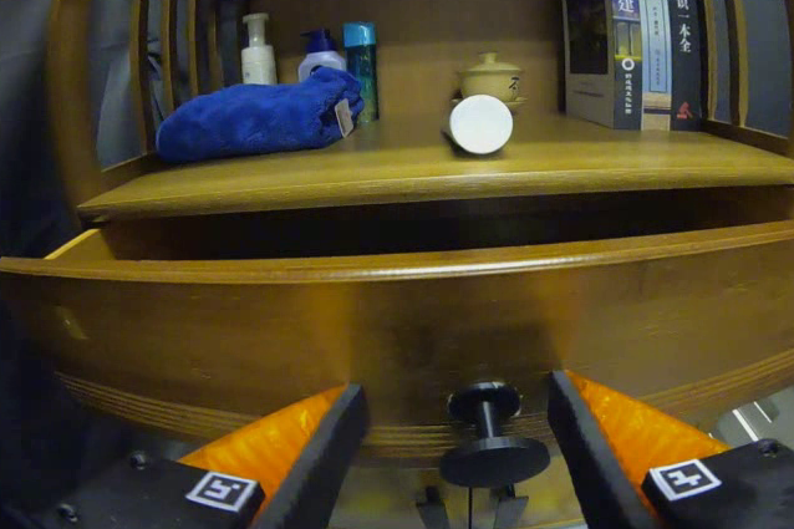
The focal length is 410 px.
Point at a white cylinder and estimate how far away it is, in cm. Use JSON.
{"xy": [481, 115], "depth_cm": 24.0}
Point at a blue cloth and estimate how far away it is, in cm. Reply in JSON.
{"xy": [248, 118], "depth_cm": 30.1}
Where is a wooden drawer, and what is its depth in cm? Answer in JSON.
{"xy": [685, 295], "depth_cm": 13.4}
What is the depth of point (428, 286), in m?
0.125
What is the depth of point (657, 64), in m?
0.341
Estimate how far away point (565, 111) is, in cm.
55.6
